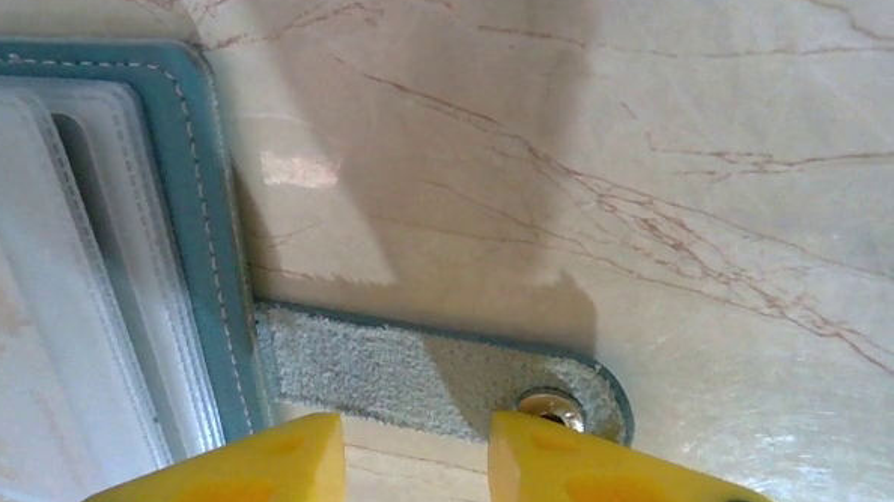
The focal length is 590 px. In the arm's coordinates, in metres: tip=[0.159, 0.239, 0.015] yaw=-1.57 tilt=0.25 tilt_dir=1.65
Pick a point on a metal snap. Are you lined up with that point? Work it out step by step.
Metal snap: at (551, 409)
Spot straight below the gripper: (425, 408)
Offset right in the picture: about 0.020 m
Offset up in the picture: about 0.007 m
Picture right, in the arm's axes = (cos(yaw), sin(yaw)) = (cos(-1.57), sin(-1.57)) = (0.001, -1.000)
Picture up, in the arm's axes = (-sin(yaw), cos(yaw)) = (1.000, 0.001)
Move = offset right * picture right + offset up * picture up = 0.020 * (0.001, -1.000) + 0.007 * (1.000, 0.001) = (0.007, -0.020) m
New position = tip + move = (0.159, 0.239) + (0.007, -0.020) = (0.166, 0.219) m
Length of the move = sqrt(0.007^2 + (-0.020)^2) = 0.021 m
Lined up (within 0.02 m)? 0.021 >= 0.02, so no
